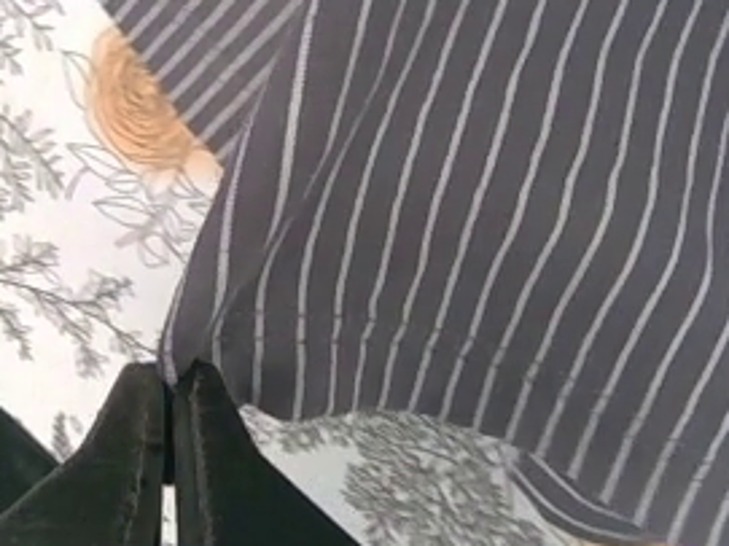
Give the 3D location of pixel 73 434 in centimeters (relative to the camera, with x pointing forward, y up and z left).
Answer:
(30.1, -4.7, 8.5)

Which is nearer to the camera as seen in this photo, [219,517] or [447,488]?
[219,517]

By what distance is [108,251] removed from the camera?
280mm

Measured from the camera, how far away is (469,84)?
22.1 cm

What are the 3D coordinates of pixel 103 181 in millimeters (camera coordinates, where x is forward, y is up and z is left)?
(275, 24, 70)

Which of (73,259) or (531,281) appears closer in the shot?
(531,281)

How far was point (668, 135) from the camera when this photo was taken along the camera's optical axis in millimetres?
217

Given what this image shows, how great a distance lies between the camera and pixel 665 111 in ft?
0.709

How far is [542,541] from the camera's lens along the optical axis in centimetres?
25.0

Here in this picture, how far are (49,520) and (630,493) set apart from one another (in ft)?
0.561

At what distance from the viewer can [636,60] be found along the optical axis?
215mm

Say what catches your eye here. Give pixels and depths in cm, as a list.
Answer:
- striped underwear (614, 1): 21.3 cm

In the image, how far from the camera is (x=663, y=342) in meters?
0.224

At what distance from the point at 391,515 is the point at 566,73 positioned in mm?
114

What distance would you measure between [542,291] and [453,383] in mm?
29

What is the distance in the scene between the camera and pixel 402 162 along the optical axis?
0.733 ft

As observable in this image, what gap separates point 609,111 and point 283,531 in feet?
0.498
